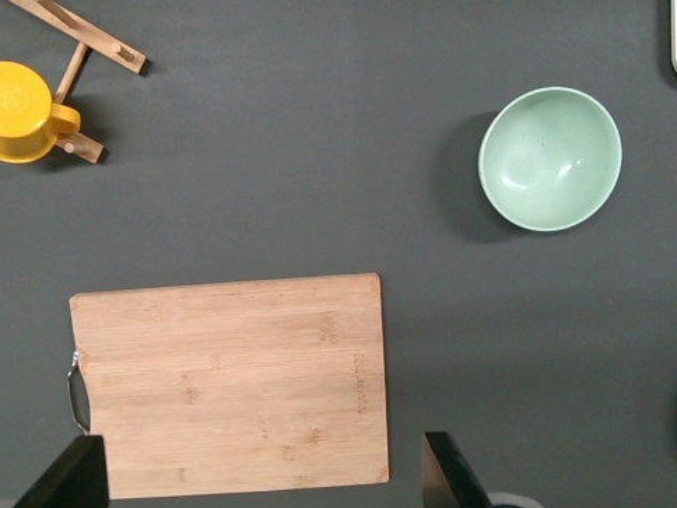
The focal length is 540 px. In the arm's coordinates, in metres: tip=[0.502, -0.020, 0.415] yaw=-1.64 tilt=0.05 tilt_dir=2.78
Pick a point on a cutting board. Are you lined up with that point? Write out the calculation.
Cutting board: pixel (227, 386)
Going straight down, the gripper lands at: (297, 266)
Error right in the picture: about -0.080 m
Error up in the picture: about -0.131 m
Picture right, in the arm's axes = (cos(yaw), sin(yaw)) = (cos(-1.64), sin(-1.64)) = (-0.069, -0.998)
Picture up, in the arm's axes = (-sin(yaw), cos(yaw)) = (0.998, -0.069)
Move = error right * picture right + error up * picture up = -0.080 * (-0.069, -0.998) + (-0.131) * (0.998, -0.069) = (-0.125, 0.089) m
New position = tip + move = (0.502, -0.020) + (-0.125, 0.089) = (0.377, 0.069) m
Length of the move = sqrt((-0.125)^2 + 0.089^2) = 0.153 m
Lined up (within 0.02 m)? 0.153 >= 0.02, so no
